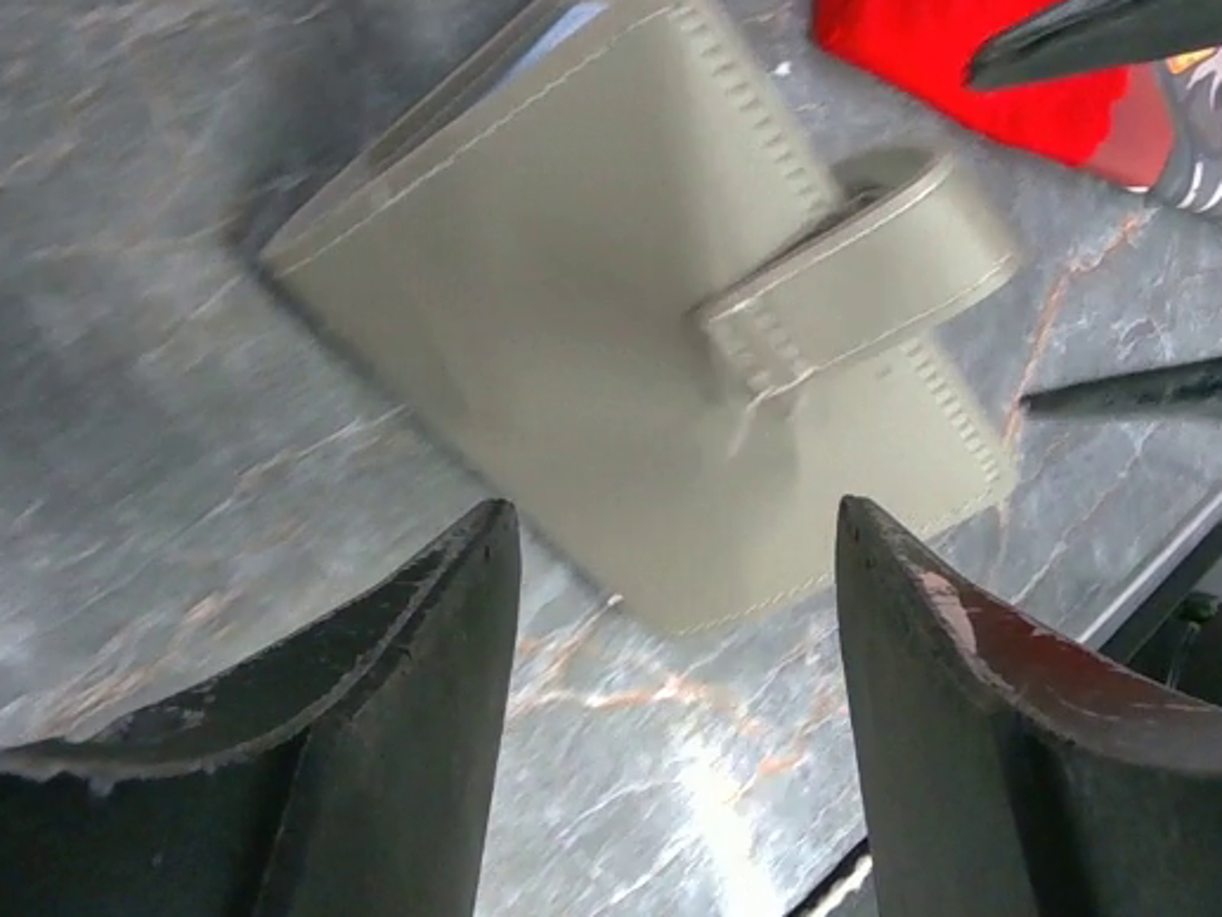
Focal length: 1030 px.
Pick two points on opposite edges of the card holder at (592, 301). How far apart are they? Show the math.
Real size: about 11.2 cm
Edge pixels: (448, 75), (944, 527)
Size in the image = sqrt((944 - 448)^2 + (527 - 75)^2) = 671 px
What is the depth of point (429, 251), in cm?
14.3
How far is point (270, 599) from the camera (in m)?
0.160
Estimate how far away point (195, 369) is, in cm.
15.0
